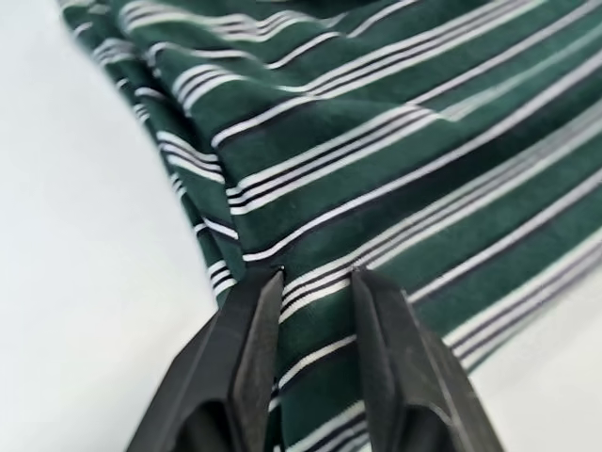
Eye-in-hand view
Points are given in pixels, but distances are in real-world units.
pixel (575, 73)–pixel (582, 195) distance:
6.0 centimetres.
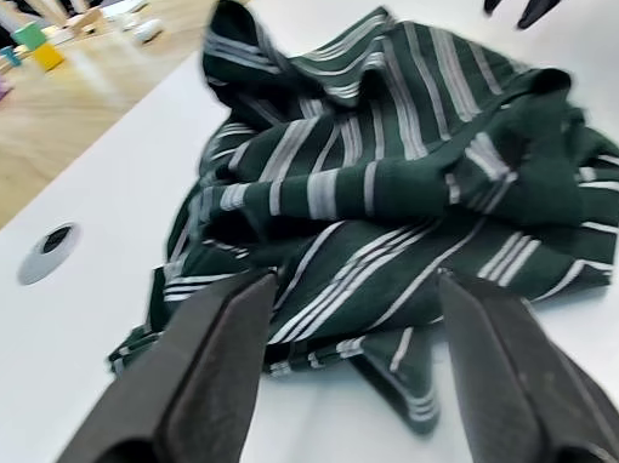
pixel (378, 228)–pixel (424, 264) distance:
2.5 centimetres.
